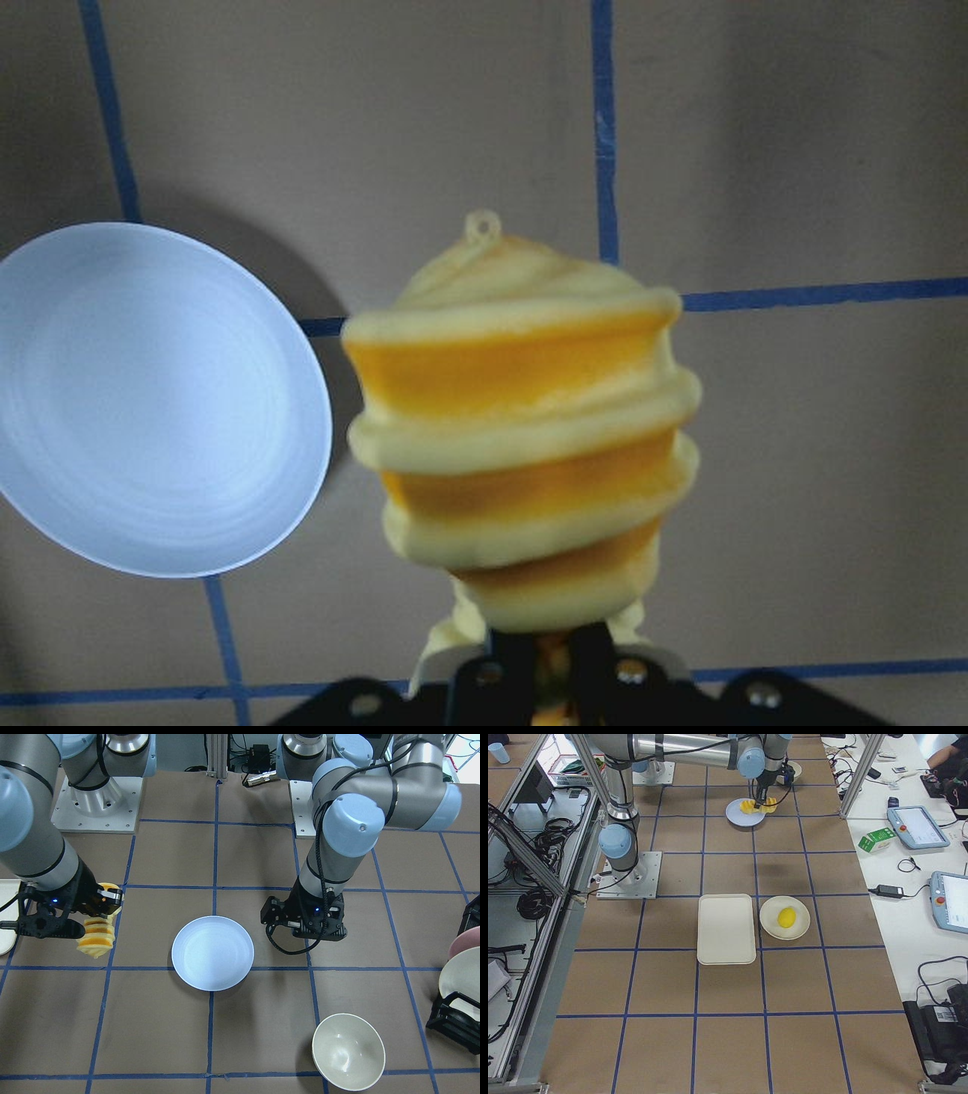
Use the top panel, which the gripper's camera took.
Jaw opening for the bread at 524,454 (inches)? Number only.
2.1
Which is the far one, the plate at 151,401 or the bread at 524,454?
plate
